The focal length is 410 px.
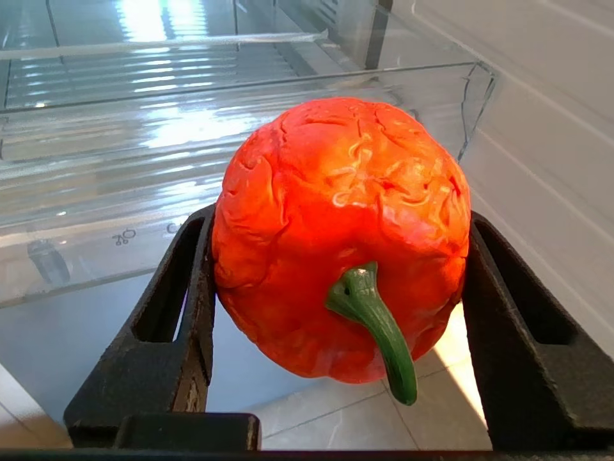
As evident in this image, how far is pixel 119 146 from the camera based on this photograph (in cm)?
27.4

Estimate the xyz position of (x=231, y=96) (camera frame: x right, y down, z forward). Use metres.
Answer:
(-0.050, -0.090, 0.280)

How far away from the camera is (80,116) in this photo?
0.823 feet

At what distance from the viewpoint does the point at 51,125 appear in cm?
24.7

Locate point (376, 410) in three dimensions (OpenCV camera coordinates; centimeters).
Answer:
(18.9, 48.8, 112.3)

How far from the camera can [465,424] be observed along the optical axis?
1.117 meters

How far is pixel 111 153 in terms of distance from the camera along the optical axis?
0.901 ft

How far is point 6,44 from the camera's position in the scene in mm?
447

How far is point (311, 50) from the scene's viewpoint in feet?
1.909

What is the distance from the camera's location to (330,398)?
1.136 metres

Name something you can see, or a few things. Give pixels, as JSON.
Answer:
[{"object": "glossy red pepper", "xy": [332, 192]}, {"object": "fridge drawer", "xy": [84, 192]}]
